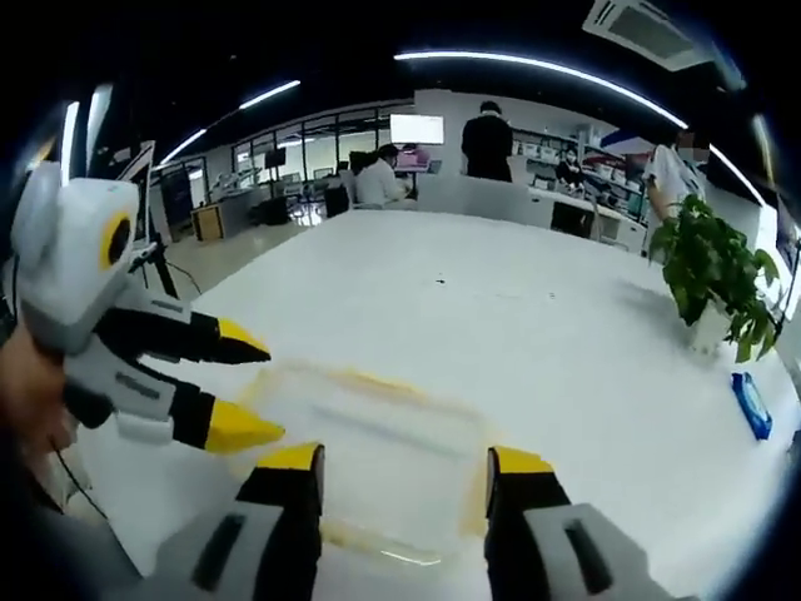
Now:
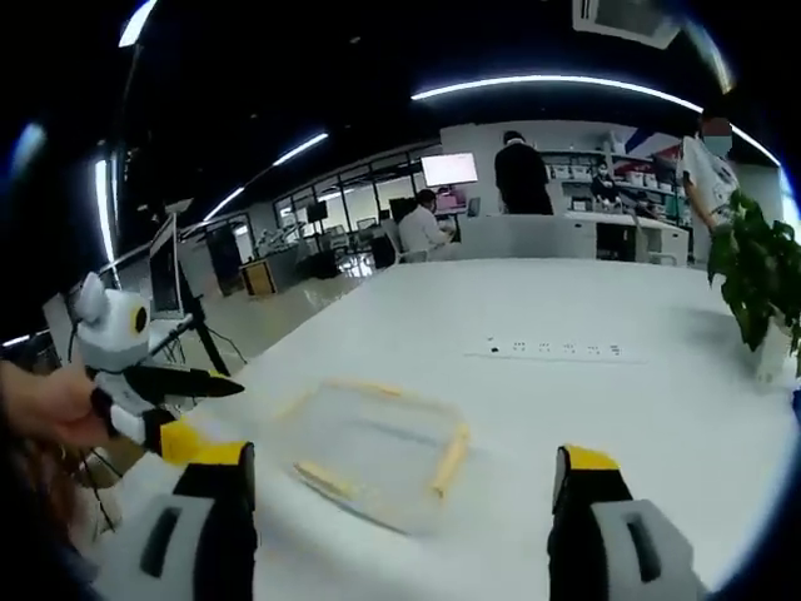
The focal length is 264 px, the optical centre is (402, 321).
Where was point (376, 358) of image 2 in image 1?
[333, 285]
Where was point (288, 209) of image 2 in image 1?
[246, 154]
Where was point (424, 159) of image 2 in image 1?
[393, 116]
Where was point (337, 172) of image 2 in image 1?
[302, 120]
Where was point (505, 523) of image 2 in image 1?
[457, 424]
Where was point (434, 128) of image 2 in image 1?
[410, 89]
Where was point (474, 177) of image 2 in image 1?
[441, 140]
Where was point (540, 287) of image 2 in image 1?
[490, 243]
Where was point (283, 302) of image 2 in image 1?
[231, 246]
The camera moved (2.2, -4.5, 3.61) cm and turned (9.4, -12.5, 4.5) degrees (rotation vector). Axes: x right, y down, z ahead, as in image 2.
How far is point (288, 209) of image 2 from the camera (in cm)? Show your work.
In image 1: (246, 154)
Lens distortion: too large to triangulate
Estimated depth ≈ 538.9 cm
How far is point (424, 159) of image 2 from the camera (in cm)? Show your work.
In image 1: (393, 116)
Lens distortion: too large to triangulate
Estimated depth ≈ 239.7 cm
